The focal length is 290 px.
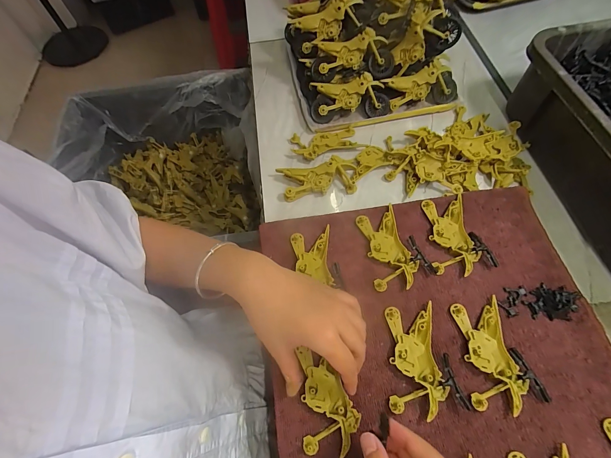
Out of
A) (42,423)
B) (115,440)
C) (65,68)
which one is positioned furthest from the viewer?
(65,68)

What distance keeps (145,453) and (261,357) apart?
210mm

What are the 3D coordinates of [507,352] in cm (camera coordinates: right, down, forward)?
(20.0, 12.2, 28.7)

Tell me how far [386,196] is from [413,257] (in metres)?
0.095

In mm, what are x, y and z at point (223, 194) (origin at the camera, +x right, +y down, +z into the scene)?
(-213, -91, 758)

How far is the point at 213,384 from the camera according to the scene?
0.265 meters

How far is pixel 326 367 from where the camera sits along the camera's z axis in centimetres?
28.8

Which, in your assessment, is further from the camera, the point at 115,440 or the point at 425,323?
the point at 425,323

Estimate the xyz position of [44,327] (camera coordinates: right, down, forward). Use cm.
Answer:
(-14.1, 5.3, 15.7)

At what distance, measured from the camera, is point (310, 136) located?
441 millimetres

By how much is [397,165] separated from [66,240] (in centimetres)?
36.4

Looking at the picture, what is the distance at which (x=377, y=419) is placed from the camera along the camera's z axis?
27.0cm

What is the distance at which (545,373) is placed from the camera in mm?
282

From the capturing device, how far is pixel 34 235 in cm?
17.8

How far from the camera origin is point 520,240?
1.128ft

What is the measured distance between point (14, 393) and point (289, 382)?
18.9 cm

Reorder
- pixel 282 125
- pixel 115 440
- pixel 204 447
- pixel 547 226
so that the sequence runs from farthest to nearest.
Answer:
pixel 282 125 > pixel 547 226 > pixel 204 447 > pixel 115 440

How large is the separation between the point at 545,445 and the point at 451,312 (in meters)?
0.128

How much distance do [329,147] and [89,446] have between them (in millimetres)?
383

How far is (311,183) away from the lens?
1.252ft

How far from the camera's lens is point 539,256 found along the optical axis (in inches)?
13.11

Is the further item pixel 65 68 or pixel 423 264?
pixel 65 68

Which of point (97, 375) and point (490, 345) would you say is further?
point (490, 345)
